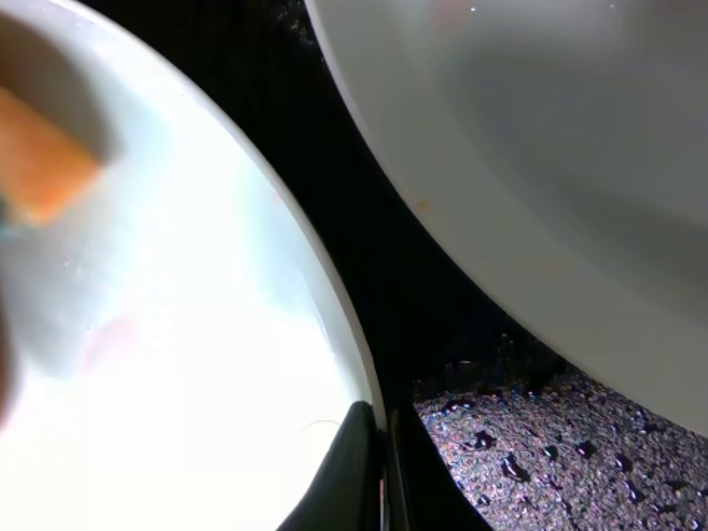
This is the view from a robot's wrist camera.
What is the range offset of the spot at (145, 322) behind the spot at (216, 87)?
2.0 cm
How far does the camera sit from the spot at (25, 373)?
14.0 cm
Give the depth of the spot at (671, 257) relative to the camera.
8.3 cm
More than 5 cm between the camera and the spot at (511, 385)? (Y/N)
Y
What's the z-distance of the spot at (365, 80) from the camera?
8.5 cm
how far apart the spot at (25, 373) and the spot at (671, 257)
16.5 cm
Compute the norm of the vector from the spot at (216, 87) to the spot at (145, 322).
6.1 cm
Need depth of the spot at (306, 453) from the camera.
11.7 cm
